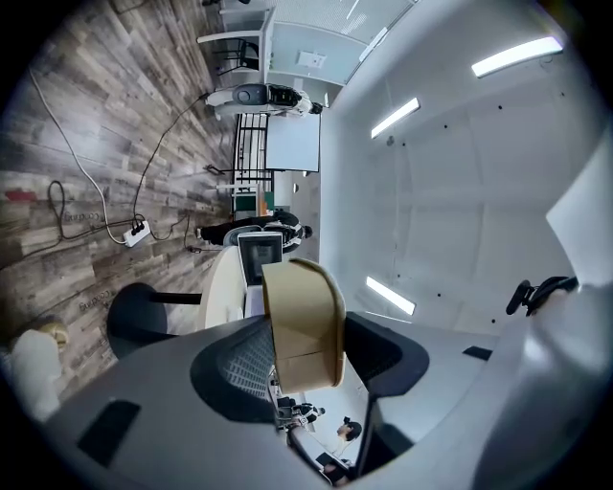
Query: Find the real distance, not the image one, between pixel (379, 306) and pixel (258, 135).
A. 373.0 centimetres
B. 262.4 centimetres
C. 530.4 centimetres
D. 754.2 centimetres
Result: C. 530.4 centimetres
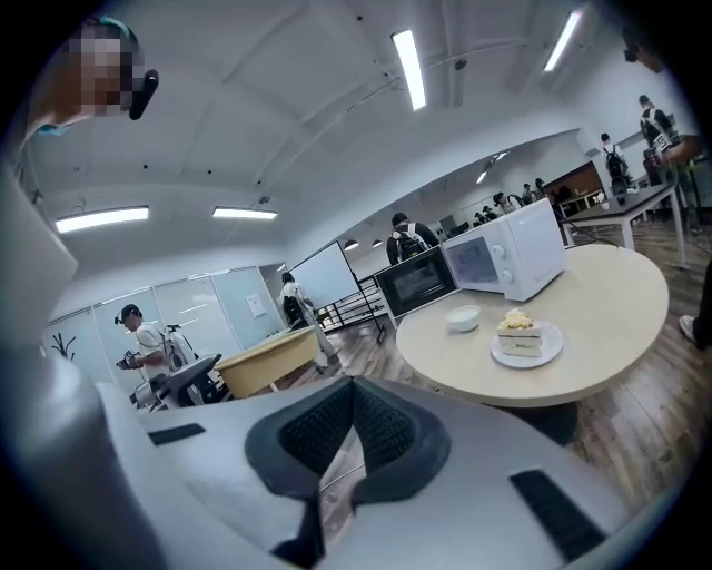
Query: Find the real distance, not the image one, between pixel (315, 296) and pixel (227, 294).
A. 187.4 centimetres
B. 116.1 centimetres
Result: A. 187.4 centimetres
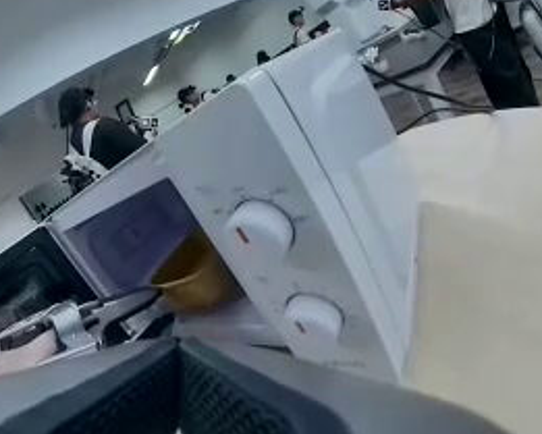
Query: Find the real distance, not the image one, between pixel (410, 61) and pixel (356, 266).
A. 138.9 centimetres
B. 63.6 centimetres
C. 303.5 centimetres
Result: A. 138.9 centimetres
